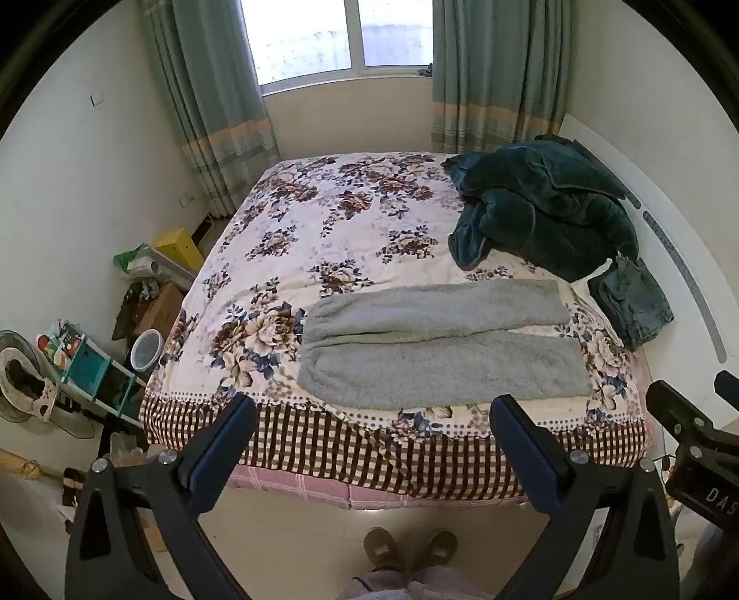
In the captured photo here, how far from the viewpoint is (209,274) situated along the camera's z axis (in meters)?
1.063

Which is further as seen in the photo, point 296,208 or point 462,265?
point 296,208

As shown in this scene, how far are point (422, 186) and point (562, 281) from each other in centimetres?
76.9

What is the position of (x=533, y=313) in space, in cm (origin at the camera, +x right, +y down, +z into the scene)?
(52.6, 3.9, 79.8)

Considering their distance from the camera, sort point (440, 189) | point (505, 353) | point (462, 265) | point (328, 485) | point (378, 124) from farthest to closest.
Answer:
point (378, 124) → point (440, 189) → point (462, 265) → point (505, 353) → point (328, 485)

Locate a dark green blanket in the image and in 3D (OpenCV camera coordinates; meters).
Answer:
(541, 208), at (0.615, -0.338, 0.844)

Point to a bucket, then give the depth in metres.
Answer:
[146,350], 1.167 metres

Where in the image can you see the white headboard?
(684, 259)

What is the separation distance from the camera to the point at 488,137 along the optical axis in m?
1.513

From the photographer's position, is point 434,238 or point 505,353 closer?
point 505,353

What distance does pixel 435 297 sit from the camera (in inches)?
34.28

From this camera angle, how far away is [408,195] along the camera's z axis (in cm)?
122.9

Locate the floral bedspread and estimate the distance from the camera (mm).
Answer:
[323,231], 1124 mm

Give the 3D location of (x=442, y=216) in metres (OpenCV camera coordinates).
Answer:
(0.303, -0.353, 1.122)

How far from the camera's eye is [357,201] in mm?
1236

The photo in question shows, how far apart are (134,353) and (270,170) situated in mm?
1364

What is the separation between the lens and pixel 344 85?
4.570 ft

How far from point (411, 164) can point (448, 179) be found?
25.0 centimetres

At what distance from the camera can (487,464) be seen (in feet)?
1.814

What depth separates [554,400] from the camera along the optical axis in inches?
24.59

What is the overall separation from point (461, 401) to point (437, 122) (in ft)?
5.275
